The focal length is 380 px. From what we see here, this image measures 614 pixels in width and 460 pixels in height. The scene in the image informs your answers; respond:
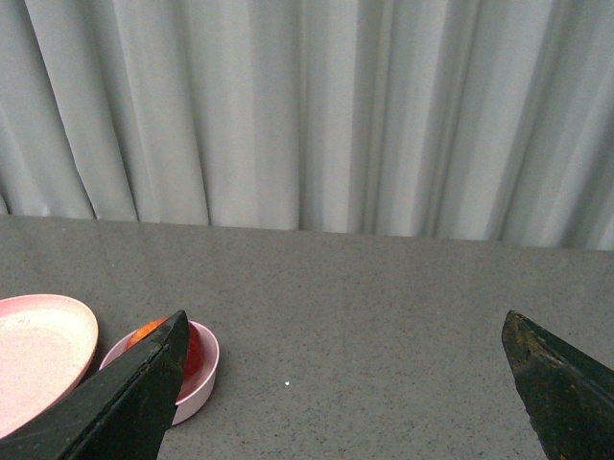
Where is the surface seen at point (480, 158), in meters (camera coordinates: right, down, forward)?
(0.300, -0.133, 0.661)

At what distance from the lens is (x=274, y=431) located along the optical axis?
37.7 cm

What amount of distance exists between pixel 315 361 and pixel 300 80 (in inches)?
17.21

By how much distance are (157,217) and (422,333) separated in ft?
1.769

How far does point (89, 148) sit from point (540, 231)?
83.2 centimetres

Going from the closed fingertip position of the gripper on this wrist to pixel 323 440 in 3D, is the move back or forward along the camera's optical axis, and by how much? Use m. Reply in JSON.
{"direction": "forward", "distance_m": 0.269}

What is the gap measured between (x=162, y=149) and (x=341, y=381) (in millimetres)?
488

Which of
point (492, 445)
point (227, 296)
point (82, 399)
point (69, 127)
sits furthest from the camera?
point (69, 127)

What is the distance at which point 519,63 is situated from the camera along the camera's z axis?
0.566 meters

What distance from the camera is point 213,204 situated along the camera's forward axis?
0.740m

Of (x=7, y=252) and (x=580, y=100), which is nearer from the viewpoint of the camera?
(x=580, y=100)

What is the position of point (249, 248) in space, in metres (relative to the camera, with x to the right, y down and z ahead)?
(-0.103, 0.025, 0.685)

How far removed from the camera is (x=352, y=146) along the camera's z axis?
649 millimetres

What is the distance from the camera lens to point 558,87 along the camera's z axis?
0.611m

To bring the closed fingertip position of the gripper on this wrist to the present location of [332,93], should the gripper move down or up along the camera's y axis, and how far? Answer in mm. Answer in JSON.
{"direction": "up", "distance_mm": 252}

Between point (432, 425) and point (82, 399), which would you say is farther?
point (432, 425)

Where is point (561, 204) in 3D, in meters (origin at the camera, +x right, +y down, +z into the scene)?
(0.454, -0.054, 0.676)

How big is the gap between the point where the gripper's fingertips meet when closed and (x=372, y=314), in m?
0.449

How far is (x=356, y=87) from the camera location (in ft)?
1.965

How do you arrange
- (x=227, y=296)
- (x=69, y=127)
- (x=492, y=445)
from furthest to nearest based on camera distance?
(x=69, y=127), (x=227, y=296), (x=492, y=445)

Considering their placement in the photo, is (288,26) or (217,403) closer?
(217,403)

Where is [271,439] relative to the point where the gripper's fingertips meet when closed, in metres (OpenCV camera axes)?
(-0.042, 0.177, 0.269)

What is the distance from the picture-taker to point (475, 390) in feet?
1.390

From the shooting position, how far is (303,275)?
61.5 centimetres

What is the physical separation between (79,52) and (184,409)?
55.4 centimetres

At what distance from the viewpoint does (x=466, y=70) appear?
61.1 centimetres

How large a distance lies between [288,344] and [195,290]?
18.2 cm
